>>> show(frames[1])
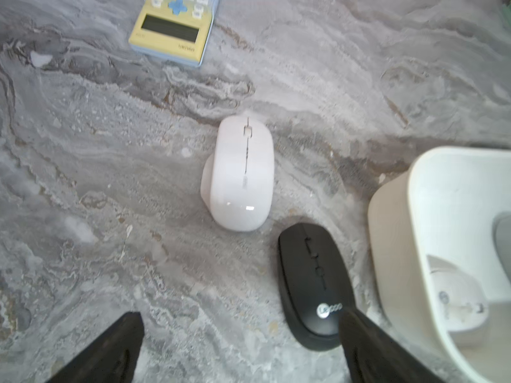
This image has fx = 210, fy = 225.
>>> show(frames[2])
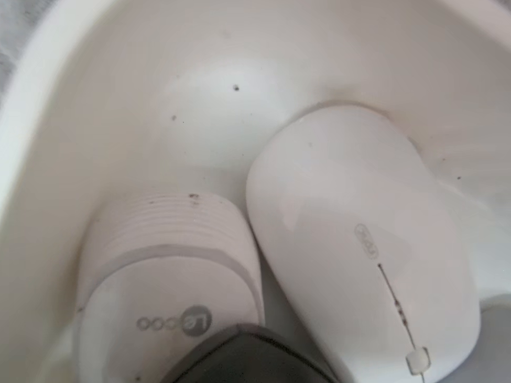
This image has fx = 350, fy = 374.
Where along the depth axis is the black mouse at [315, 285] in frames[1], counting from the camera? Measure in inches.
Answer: around 6.7 in
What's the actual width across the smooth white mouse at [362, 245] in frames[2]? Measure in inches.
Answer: around 2.4 in
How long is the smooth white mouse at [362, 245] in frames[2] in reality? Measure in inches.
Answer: around 3.8 in
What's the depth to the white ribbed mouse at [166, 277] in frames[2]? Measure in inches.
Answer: around 3.8 in
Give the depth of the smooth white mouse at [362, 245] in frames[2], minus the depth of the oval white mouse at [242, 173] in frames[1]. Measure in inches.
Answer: -2.9 in
